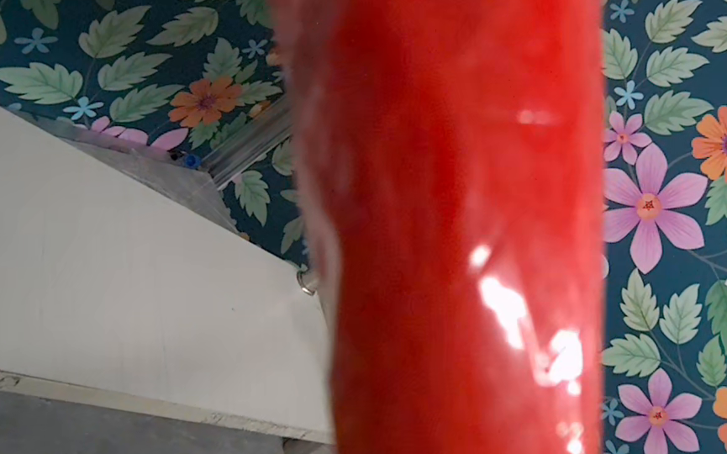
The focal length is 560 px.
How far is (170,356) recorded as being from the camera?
0.459 meters

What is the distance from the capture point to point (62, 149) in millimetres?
490

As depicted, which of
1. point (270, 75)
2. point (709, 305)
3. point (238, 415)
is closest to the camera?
point (238, 415)

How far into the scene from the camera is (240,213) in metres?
0.856

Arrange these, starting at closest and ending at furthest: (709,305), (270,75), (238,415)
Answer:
(238,415)
(709,305)
(270,75)

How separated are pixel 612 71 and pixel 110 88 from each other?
56.4cm

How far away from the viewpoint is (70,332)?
1.320 ft

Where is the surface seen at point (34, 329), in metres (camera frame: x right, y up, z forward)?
(-0.188, -0.055, 0.383)

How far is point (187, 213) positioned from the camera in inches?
22.85

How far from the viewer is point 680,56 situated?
2.034ft

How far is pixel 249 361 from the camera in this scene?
533 millimetres

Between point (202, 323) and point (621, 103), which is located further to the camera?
point (621, 103)

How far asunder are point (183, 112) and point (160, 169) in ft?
0.232

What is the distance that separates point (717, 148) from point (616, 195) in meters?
0.129

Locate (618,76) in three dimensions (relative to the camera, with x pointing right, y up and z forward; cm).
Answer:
(31.8, 17.7, 65.1)

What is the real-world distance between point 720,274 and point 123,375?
0.595 metres

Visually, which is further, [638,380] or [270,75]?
[270,75]

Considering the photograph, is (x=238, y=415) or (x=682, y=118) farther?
(x=682, y=118)

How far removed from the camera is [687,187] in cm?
61.0

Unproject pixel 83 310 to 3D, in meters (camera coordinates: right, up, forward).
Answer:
(-0.178, -0.050, 0.420)

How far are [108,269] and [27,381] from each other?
0.351 feet

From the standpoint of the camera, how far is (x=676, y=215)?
2.015 feet

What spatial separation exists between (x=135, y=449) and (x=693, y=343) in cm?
56.5
